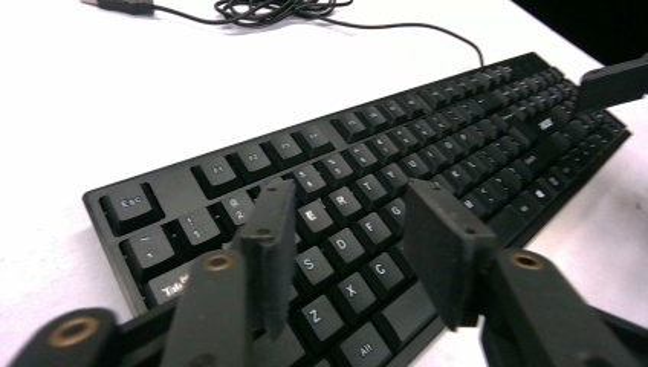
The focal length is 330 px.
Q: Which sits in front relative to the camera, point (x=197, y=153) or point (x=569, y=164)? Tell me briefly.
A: Looks like point (x=197, y=153).
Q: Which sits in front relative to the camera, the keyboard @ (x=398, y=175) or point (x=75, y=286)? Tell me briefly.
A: Looks like point (x=75, y=286).
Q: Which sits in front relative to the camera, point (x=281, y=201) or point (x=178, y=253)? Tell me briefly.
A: Looks like point (x=281, y=201).
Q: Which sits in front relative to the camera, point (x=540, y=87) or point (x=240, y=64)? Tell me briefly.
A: Looks like point (x=240, y=64).
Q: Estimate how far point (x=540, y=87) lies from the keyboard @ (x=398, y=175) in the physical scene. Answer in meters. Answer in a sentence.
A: I'd say 0.223m.
